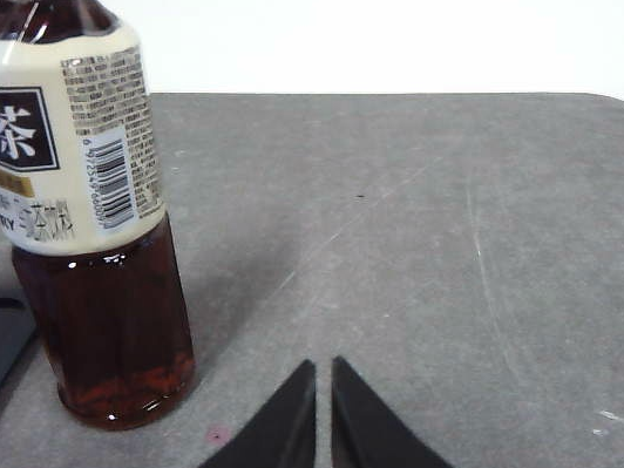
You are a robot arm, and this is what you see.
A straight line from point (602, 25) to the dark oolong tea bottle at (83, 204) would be 67.3 centimetres long.
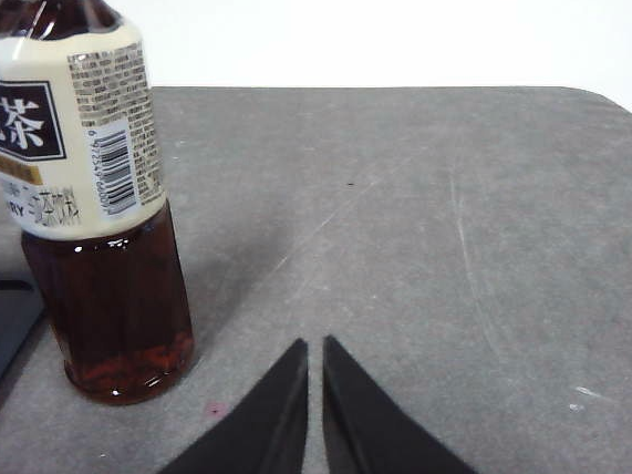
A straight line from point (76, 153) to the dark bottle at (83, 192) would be 1.5 centimetres long.
